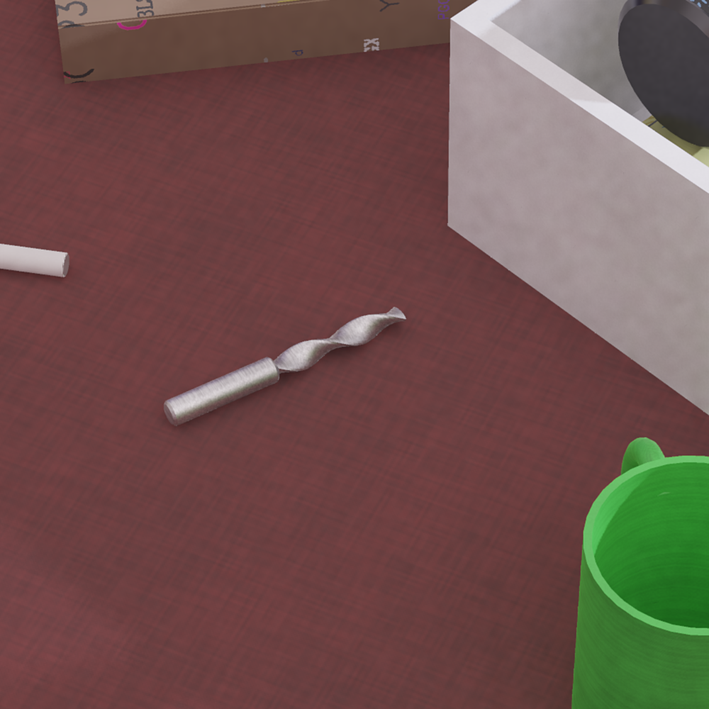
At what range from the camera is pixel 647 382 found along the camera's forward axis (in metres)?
1.229

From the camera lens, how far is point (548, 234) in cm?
123.4

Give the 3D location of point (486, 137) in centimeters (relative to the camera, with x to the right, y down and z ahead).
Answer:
(5.5, -9.0, 123.0)

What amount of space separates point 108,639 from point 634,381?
0.815 ft

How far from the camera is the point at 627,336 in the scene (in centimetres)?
123.1

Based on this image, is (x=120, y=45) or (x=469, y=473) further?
(x=120, y=45)

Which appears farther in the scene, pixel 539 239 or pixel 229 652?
pixel 539 239

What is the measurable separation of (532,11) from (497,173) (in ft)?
0.226

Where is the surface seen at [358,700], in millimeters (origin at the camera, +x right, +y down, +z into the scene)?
(1, 131, 1123)

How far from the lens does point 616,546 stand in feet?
3.564

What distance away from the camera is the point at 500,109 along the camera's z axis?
1.210m

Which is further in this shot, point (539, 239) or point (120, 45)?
point (120, 45)

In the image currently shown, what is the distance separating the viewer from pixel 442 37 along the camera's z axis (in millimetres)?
1368

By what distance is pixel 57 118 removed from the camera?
1340 mm

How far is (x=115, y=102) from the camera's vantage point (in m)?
1.347

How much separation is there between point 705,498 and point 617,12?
0.278 m

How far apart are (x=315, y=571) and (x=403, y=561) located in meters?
0.035
